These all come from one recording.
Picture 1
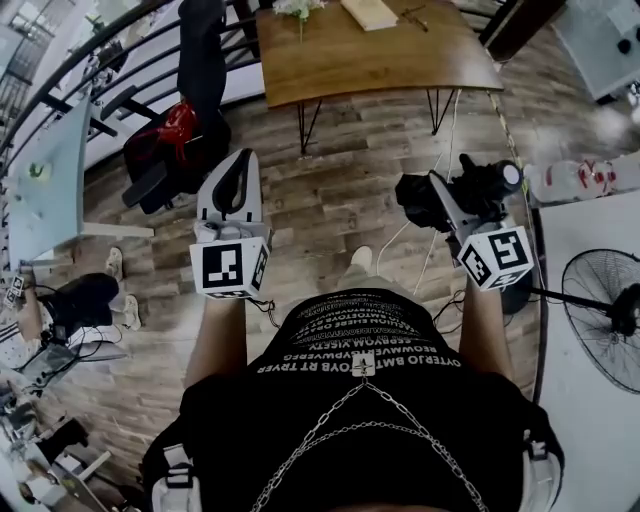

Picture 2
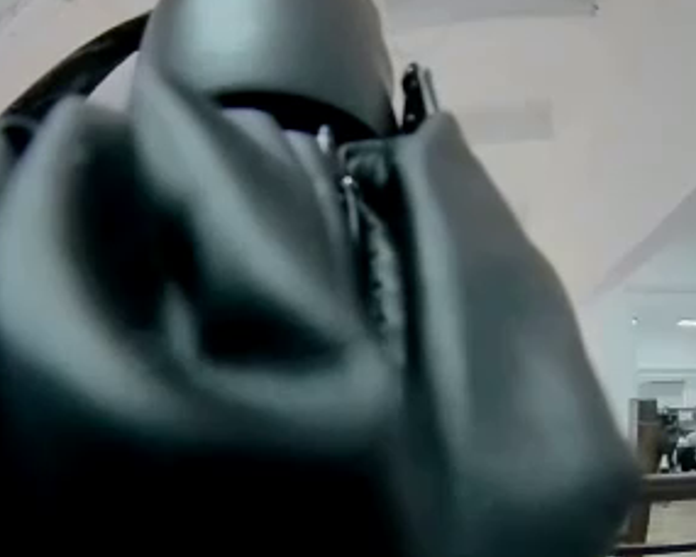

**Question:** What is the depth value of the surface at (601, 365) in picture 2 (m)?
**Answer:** 3.05

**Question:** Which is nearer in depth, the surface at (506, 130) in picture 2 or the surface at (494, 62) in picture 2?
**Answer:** surface at (494, 62) in picture 2

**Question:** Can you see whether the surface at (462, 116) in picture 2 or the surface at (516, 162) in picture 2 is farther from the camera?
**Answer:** surface at (516, 162) in picture 2

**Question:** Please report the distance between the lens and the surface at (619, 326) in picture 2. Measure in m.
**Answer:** 3.11

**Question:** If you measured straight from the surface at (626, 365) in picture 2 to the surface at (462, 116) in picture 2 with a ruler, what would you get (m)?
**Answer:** 2.65

